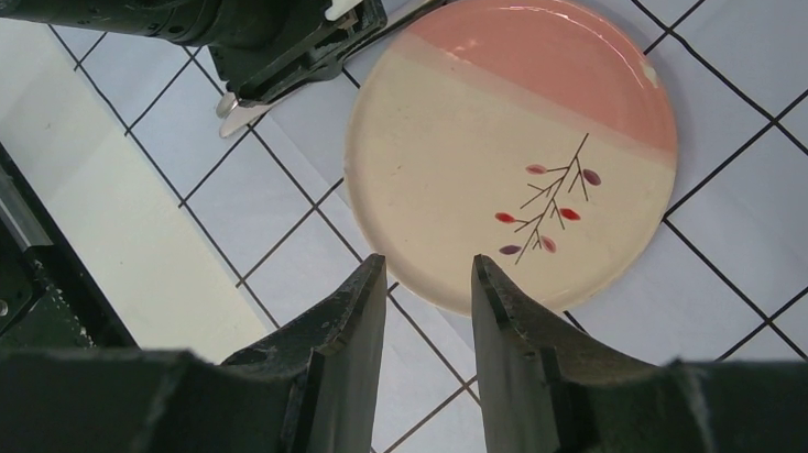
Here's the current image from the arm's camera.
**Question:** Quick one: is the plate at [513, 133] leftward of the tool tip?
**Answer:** No.

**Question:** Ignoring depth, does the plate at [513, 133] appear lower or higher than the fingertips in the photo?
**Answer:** Higher.

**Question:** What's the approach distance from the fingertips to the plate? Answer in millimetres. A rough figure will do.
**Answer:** 150 millimetres.

